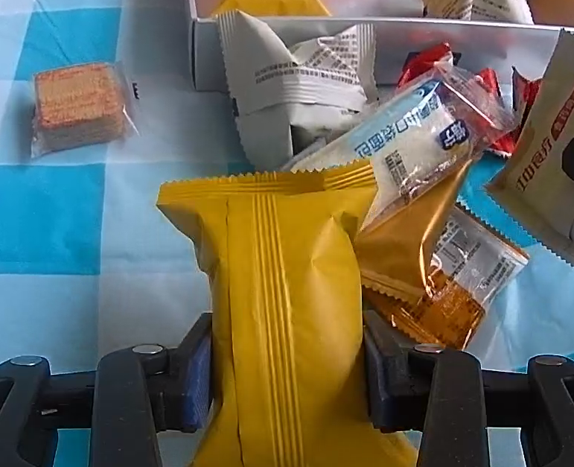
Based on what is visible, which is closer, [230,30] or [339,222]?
[339,222]

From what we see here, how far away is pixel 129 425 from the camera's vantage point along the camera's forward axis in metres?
0.075

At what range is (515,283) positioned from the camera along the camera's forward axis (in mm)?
237

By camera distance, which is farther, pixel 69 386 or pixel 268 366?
pixel 268 366

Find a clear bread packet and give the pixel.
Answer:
(410, 138)

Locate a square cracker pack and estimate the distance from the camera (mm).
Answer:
(79, 112), 230 mm

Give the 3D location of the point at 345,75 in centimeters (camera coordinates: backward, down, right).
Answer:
(-23.3, -6.8, 2.5)

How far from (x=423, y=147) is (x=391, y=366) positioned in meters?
0.143

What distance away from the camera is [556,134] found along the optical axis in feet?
0.665

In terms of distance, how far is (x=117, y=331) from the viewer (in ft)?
0.671

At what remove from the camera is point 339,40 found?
0.798ft

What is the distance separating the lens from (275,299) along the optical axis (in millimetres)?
124

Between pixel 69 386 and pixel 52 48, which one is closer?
pixel 69 386

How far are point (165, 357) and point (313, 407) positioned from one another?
33 mm

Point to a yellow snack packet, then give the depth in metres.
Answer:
(284, 272), 0.127 metres

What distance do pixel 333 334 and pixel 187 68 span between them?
200 millimetres

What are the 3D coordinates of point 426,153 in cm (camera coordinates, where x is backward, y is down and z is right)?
(-22.9, -3.3, 5.9)

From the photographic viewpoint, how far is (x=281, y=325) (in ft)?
0.396

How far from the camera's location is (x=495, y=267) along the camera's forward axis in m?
0.230

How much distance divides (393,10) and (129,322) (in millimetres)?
245
